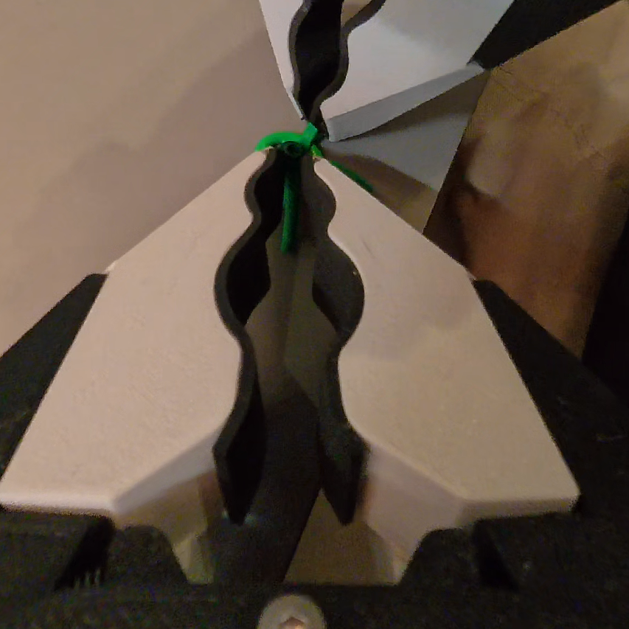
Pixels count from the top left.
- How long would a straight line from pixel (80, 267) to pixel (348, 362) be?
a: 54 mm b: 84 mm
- b
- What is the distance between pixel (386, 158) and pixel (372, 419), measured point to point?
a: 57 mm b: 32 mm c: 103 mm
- c
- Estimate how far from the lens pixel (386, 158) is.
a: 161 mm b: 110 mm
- a
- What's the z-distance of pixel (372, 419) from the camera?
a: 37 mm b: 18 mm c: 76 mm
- c
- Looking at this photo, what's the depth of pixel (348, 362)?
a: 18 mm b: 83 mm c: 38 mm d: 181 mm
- b
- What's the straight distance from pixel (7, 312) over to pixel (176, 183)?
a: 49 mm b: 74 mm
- a
